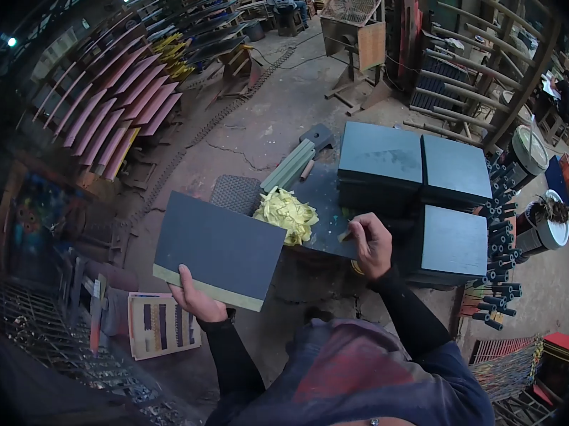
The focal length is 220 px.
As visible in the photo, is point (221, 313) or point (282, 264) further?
point (282, 264)

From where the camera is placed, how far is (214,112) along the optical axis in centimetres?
239.9

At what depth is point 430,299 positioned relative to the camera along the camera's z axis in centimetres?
119.7

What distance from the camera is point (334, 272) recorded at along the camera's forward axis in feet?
4.481

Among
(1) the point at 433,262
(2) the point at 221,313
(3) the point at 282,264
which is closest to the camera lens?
(2) the point at 221,313

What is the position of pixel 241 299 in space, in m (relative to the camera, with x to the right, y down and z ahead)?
(-0.073, 0.148, 0.350)

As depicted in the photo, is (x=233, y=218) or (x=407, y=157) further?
(x=407, y=157)

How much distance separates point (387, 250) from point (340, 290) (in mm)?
1153

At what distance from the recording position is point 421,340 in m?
0.320

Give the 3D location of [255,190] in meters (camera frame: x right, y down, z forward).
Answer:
(-0.164, -0.127, 1.212)

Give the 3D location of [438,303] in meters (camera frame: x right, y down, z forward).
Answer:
(1.072, 0.633, 1.146)

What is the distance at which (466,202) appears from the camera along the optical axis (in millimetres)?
434

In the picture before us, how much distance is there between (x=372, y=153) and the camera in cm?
48.4

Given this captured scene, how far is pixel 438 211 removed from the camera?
0.437 m

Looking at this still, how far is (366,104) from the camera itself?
1862 millimetres

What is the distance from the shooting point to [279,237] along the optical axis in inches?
14.00

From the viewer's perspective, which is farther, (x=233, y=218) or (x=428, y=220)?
(x=428, y=220)

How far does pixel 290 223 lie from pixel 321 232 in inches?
6.47

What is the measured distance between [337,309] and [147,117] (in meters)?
2.569

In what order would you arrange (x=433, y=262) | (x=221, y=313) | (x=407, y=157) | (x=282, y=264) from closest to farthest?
(x=221, y=313), (x=433, y=262), (x=407, y=157), (x=282, y=264)

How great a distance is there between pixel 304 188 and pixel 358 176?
293mm

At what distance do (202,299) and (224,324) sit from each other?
2.41 inches

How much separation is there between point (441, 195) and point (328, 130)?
1516 mm
